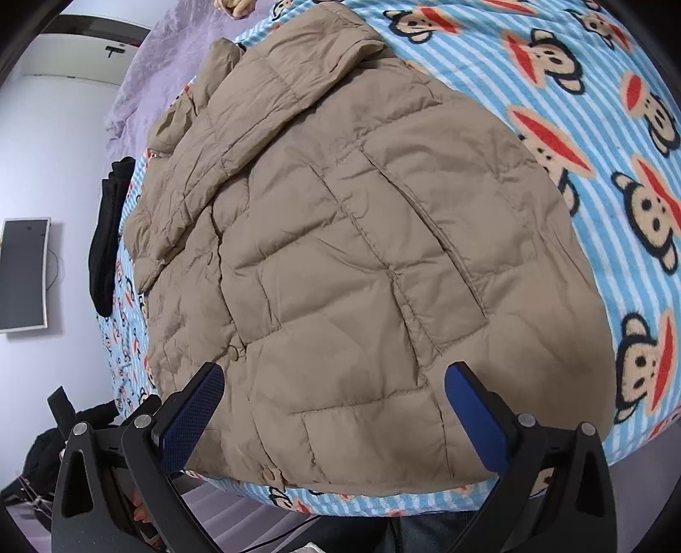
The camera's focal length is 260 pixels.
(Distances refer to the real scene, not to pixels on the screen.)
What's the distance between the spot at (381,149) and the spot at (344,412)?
0.188 m
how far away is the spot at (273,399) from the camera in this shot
0.201 m
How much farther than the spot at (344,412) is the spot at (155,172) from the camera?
0.179 m
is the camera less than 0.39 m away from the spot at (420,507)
yes
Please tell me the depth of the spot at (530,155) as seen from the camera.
0.116 m
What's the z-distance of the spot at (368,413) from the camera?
0.168 m
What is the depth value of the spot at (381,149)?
0.162 m
